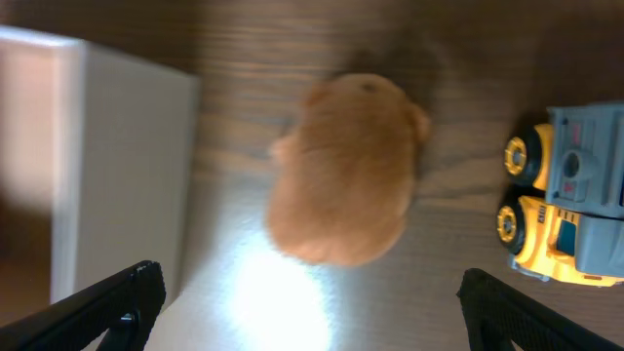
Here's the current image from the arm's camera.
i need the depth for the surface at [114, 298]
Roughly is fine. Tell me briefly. The surface at [114, 298] is at a depth of 0.07m.
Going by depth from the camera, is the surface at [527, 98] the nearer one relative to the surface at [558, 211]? Nope.
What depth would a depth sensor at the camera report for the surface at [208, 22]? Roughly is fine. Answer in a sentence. Relative to the camera, the surface at [208, 22] sits at a depth of 0.23m.
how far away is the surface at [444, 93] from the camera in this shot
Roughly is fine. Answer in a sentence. The range from the camera to the surface at [444, 93] is 0.21m.
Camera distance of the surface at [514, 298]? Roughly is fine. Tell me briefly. The camera is separated from the surface at [514, 298] by 0.07m.
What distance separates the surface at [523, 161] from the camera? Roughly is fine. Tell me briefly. The surface at [523, 161] appears at a camera distance of 0.19m.
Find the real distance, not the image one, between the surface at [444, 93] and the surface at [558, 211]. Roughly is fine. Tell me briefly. The surface at [444, 93] and the surface at [558, 211] are 0.10m apart.
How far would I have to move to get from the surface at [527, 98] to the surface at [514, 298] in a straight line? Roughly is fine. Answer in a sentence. In the real scene, the surface at [527, 98] and the surface at [514, 298] are separated by 0.18m, point to point.
